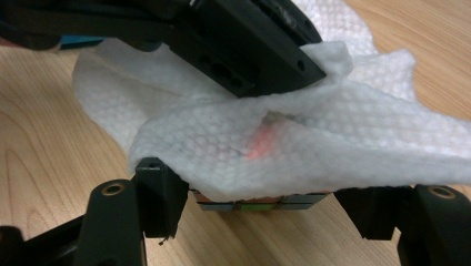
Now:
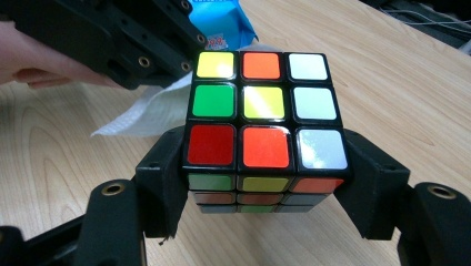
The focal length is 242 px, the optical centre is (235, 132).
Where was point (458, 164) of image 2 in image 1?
out of view
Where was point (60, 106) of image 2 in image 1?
[27, 86]
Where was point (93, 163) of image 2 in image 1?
[67, 155]
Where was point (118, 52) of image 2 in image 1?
moved
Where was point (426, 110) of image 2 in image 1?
[468, 84]
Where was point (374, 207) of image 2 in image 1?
on the gripper
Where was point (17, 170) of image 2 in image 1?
out of view
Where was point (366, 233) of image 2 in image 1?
on the gripper
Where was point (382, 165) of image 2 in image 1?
on the gripper
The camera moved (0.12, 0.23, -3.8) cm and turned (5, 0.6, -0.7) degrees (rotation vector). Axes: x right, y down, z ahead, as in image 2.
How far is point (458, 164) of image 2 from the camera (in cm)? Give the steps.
Same point in image 1: out of view, so can't triangulate
Depth by eye ≈ 21.5 cm
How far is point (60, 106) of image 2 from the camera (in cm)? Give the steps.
Same point in image 1: (27, 86)
Lens distortion: small
Corrected for the turn = (27, 86) rotated by (-5, -0.6, 0.7) degrees = (26, 105)
Shift in x = 26 - 60 = -34 px
Pixels from centre = 26 - 235 = -209 px
Depth = (focal length * move right - pixels from centre * move ahead) / shift = (242 * 0.12 - (-209) * (-3.8)) / (-34) = (29.04 - 794.2) / (-34) = -765.16 / (-34) = 22.5 cm
